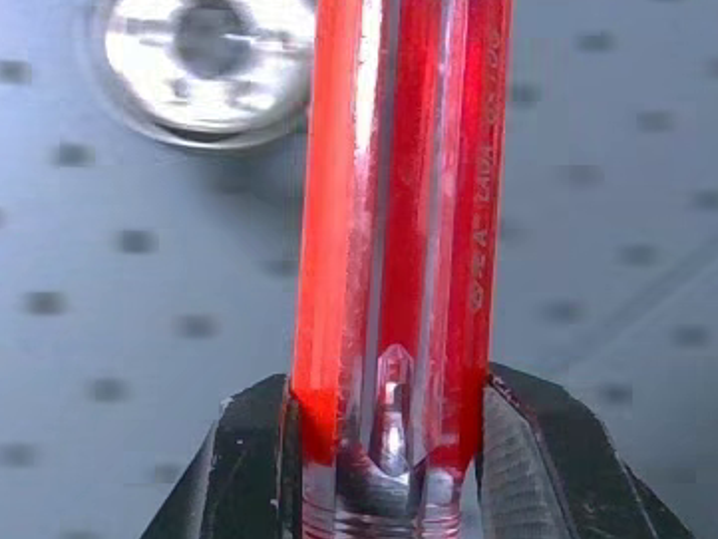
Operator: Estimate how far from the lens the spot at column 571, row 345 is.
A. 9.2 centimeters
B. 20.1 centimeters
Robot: B. 20.1 centimeters
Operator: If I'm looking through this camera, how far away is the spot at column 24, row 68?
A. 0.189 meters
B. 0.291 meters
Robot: A. 0.189 meters
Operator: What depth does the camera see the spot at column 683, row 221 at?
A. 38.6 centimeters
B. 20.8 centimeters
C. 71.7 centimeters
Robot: B. 20.8 centimeters
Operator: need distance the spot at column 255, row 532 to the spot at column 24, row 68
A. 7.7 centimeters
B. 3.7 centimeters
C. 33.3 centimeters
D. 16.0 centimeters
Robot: D. 16.0 centimeters
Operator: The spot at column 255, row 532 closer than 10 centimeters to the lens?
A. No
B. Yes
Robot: B. Yes
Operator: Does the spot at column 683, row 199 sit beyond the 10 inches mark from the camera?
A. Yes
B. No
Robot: B. No
